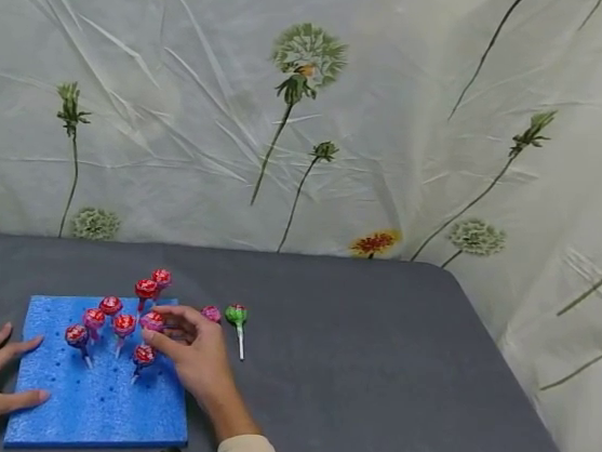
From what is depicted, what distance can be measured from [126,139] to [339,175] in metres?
0.290

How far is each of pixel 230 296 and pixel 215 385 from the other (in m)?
0.209

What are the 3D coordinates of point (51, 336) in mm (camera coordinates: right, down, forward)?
(-290, 147, 559)

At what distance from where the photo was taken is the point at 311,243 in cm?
80.4

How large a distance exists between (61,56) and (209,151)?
0.229 meters

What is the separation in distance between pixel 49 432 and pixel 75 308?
0.165 meters

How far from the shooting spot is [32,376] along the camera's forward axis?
1.707 feet

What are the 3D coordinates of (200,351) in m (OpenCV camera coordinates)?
(-0.104, 0.144, 0.530)

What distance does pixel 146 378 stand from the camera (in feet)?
1.861

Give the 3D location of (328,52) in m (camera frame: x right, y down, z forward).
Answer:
(0.031, -0.215, 0.573)

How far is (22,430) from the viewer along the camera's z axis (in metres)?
0.479

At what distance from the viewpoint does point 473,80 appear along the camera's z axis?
2.245 feet

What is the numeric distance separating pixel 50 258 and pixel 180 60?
0.358 m

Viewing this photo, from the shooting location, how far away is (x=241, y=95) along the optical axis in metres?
0.597

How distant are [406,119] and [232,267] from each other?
33.0 cm

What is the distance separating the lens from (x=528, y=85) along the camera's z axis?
27.59 inches

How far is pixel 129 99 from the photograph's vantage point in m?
0.562

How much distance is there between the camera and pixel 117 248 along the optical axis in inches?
28.27

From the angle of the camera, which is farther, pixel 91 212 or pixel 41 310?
pixel 91 212

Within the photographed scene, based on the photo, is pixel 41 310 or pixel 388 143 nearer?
pixel 41 310

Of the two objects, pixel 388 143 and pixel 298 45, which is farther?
pixel 388 143
